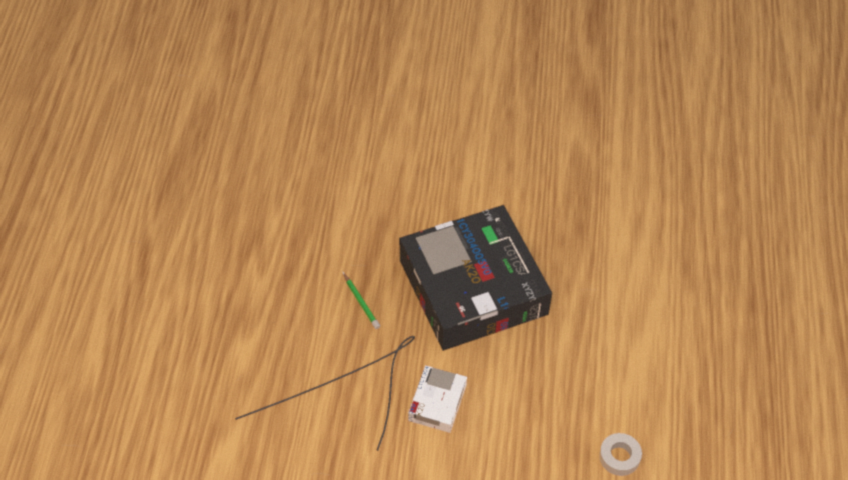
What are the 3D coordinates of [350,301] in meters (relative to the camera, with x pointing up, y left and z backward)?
(-0.100, 0.119, -2.107)

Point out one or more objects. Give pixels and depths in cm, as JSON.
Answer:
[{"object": "pencil", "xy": [362, 302], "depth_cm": 209.5}]

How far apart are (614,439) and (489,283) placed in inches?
12.28

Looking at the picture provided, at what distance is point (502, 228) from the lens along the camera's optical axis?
2115 mm

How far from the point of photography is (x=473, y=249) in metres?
2.090

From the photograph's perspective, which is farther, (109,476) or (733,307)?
(733,307)

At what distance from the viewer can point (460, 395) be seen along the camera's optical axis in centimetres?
197.8

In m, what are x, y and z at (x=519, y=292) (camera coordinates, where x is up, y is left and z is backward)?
(-0.083, -0.150, -2.042)

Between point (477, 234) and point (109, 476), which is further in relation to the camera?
point (477, 234)

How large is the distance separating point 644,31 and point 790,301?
2.094 feet

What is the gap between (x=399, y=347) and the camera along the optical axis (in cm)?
205.4

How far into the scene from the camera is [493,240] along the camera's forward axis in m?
2.101

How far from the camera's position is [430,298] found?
2033 millimetres

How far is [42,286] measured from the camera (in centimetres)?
211.7

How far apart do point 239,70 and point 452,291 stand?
2.166 feet

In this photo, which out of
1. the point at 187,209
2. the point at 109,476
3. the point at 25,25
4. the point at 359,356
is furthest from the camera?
the point at 25,25

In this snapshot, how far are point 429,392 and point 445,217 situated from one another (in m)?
0.357

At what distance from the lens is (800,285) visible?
2.137 metres
